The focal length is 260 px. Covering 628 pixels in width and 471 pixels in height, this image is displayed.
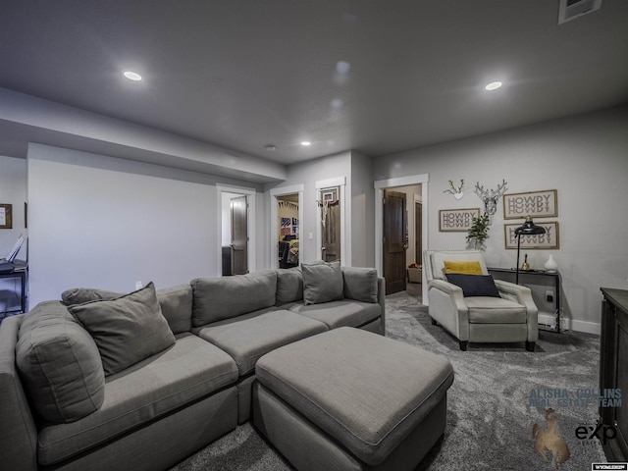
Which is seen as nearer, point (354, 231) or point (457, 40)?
point (457, 40)

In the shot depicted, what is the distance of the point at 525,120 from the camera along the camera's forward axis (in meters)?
3.36

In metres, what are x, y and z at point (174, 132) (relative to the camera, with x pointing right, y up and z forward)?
(-1.97, 1.44, 3.71)

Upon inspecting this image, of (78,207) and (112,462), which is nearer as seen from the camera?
(112,462)

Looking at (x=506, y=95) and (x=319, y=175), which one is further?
(x=319, y=175)

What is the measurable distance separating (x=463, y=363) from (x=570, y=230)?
92.2 inches

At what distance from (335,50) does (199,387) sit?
8.19ft

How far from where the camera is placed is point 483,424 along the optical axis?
65.8 inches

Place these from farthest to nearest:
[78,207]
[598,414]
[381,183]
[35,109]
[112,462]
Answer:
[381,183] > [78,207] > [35,109] > [598,414] > [112,462]

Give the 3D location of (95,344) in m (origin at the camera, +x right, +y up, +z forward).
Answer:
(-1.16, -0.58, 1.40)

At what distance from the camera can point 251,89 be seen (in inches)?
103

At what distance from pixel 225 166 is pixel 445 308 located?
385 cm

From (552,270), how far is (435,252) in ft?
4.36

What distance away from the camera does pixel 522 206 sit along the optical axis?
3.57m

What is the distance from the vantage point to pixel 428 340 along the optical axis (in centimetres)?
297

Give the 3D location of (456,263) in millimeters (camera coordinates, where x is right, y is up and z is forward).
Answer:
(1887, -370, 3492)

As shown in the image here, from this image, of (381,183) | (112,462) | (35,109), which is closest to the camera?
(112,462)

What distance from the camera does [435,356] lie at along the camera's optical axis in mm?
1572

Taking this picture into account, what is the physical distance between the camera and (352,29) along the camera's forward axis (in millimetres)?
1854

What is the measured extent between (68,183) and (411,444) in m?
4.53

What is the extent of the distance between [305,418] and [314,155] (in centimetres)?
422

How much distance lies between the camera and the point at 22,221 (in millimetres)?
3855

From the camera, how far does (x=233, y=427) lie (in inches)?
64.3
